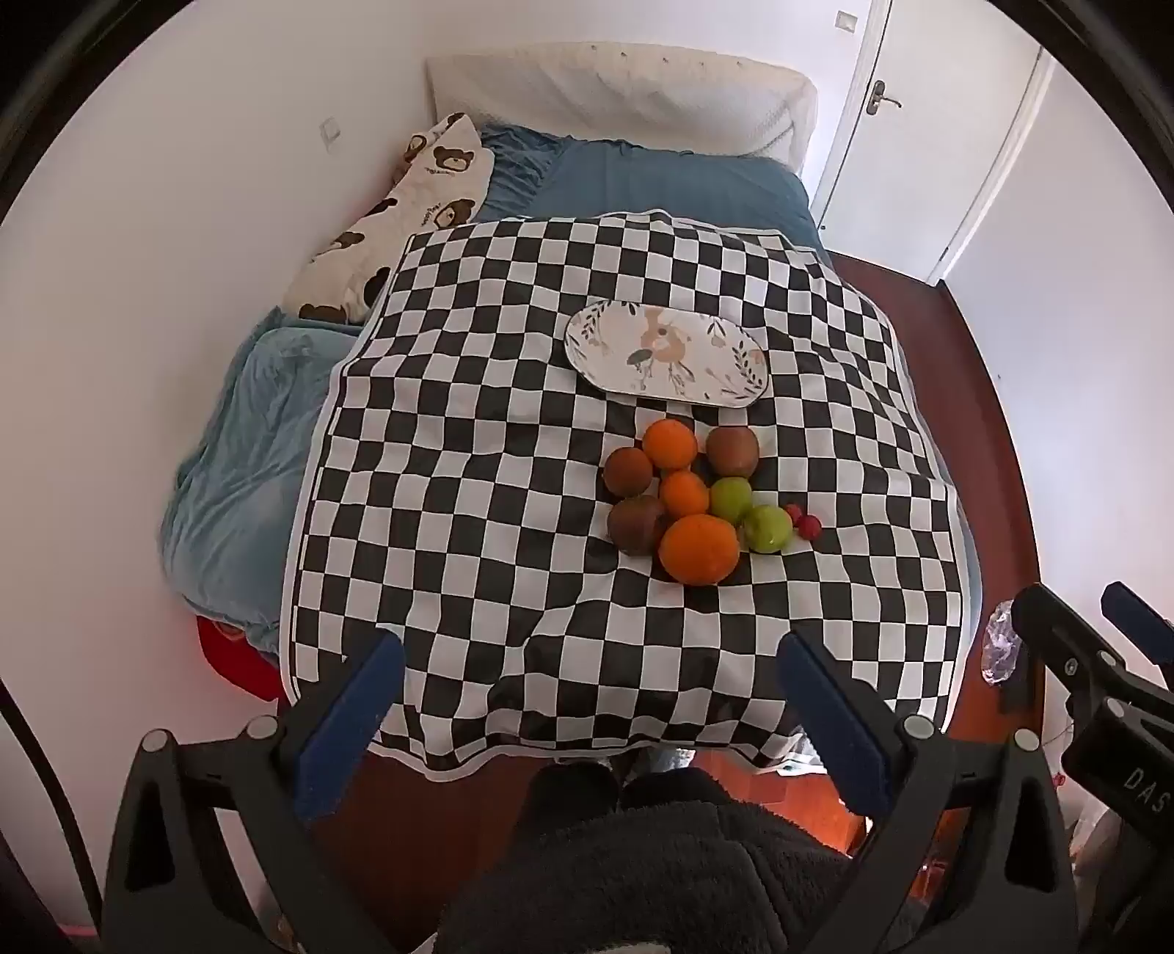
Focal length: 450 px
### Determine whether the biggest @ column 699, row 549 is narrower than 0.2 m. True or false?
true

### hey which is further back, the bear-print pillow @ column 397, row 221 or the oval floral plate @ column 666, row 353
Looks like the bear-print pillow.

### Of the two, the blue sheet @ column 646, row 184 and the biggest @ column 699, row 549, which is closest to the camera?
The biggest is nearer.

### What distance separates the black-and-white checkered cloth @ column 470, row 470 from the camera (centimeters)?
I'd estimate 49.8 cm.

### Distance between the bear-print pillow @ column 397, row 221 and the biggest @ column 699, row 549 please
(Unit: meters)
1.295 m

